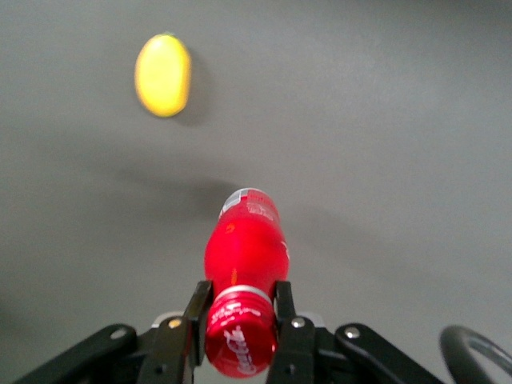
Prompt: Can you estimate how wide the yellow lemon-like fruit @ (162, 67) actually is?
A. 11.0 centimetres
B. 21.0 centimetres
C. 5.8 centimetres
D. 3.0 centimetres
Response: C

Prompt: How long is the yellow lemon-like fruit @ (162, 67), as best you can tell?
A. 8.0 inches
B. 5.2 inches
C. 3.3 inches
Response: C

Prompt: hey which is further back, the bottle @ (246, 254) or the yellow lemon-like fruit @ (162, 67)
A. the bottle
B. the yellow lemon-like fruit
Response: B

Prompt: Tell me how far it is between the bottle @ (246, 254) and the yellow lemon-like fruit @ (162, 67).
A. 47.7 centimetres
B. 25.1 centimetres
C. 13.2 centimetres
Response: B

